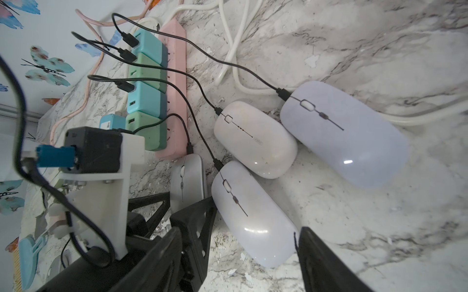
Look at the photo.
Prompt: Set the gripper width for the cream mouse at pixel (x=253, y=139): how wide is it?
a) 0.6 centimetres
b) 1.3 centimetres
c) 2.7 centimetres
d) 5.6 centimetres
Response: d

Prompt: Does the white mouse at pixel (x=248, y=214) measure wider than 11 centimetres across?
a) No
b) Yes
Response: a

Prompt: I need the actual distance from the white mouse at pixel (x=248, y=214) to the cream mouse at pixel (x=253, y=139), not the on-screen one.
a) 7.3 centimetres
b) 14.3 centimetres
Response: a

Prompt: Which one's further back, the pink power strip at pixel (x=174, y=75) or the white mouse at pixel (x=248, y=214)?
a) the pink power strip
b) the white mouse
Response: a

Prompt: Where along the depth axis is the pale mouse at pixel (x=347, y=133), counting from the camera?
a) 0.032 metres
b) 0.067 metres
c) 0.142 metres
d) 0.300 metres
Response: c

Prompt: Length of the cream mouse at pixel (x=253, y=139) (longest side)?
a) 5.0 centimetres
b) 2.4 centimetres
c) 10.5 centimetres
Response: c

